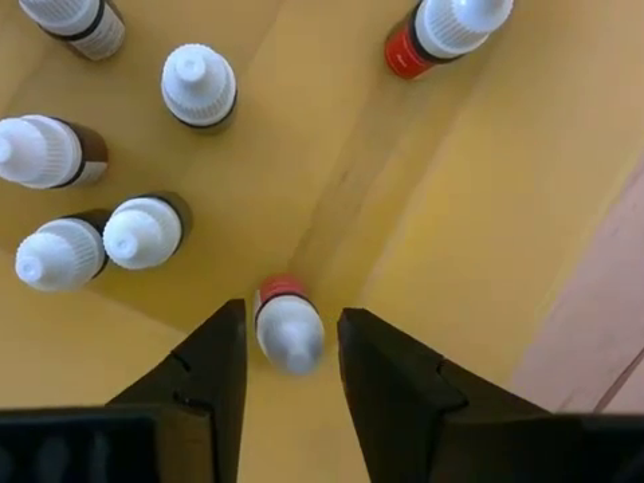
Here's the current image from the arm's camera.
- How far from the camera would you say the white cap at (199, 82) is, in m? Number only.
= 0.093
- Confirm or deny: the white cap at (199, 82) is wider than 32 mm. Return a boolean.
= False
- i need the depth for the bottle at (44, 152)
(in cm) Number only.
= 9.9
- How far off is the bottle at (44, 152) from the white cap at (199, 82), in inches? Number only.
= 1.5
